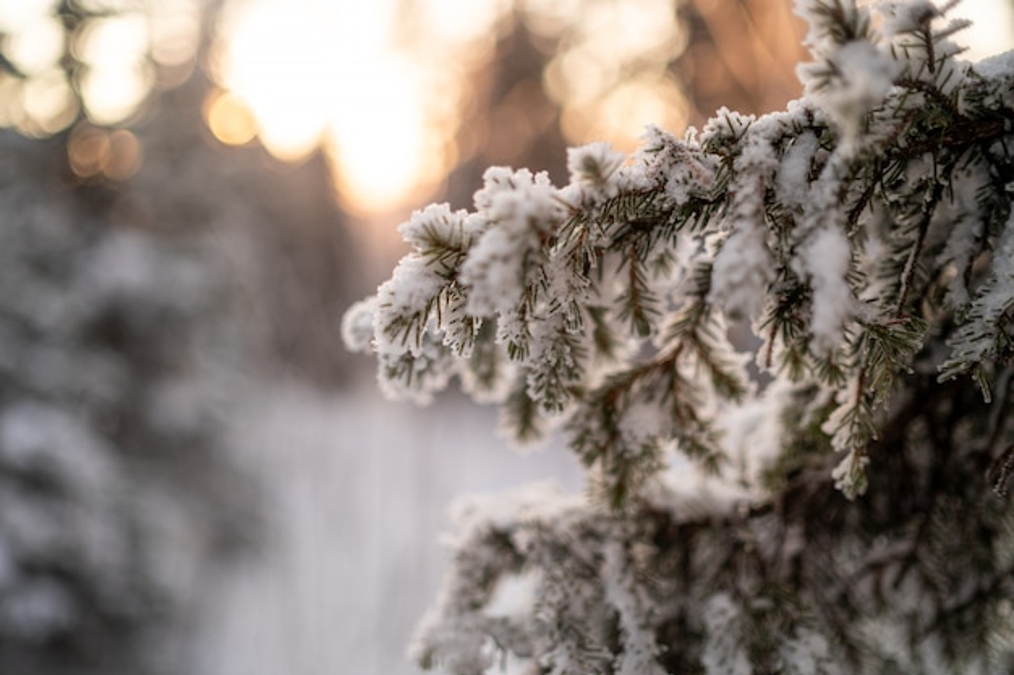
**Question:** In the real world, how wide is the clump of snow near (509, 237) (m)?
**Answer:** I'd estimate 0.035 m.

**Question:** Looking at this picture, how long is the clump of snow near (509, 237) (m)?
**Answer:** About 0.075 m.

